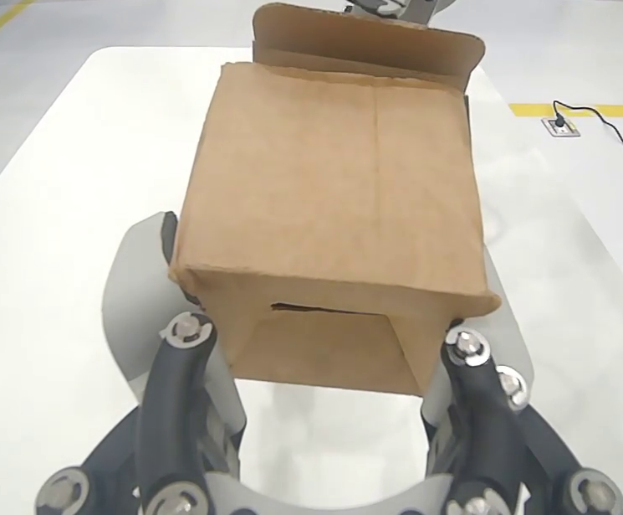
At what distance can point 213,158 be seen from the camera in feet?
0.348

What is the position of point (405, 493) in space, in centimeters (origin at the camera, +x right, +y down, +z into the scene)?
(1.5, 3.7, 6.2)

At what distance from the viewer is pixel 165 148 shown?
0.444 m

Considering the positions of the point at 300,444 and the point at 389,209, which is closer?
the point at 389,209

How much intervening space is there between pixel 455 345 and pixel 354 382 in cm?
5.7

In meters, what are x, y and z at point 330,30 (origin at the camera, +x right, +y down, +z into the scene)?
(0.006, -0.068, 0.118)

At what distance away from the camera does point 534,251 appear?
1.168 feet

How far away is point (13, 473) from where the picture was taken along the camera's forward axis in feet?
0.779

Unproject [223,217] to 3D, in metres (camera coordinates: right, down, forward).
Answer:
(-0.021, -0.010, 0.098)

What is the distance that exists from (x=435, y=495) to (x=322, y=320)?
0.244 ft

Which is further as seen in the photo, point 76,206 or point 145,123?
point 145,123

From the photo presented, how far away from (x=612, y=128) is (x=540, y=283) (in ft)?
5.517

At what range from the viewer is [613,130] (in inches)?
60.14

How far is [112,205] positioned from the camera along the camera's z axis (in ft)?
1.267

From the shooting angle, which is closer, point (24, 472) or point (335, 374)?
point (335, 374)

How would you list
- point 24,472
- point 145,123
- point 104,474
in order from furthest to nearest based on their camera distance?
point 145,123, point 24,472, point 104,474

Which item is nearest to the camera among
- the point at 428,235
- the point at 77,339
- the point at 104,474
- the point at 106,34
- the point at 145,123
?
the point at 104,474

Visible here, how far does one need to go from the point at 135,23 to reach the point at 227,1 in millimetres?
573

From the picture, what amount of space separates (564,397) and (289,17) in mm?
293

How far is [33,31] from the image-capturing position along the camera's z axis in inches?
87.06

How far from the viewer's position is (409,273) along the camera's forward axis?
9.3 cm

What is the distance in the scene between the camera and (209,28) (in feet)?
7.116
